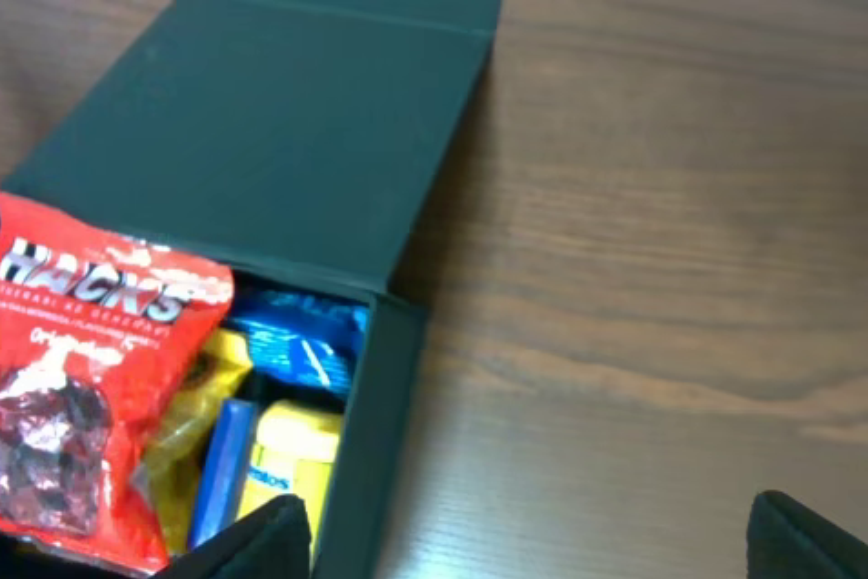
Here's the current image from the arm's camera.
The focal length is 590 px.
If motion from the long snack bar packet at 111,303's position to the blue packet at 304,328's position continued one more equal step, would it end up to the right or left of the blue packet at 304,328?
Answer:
Right.
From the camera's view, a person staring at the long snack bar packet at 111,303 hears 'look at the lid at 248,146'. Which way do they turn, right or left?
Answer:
Right.
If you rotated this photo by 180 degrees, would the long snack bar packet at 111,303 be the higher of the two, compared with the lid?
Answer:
Yes.
